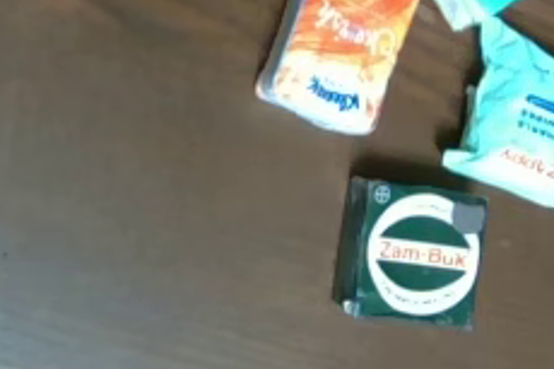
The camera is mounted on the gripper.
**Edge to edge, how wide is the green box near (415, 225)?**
Somewhere near 6.6 centimetres.

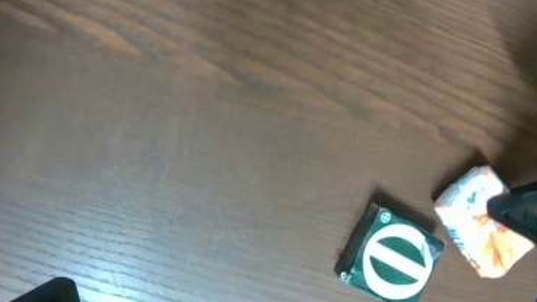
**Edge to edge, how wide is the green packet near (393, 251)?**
Somewhere near 6.6 centimetres.

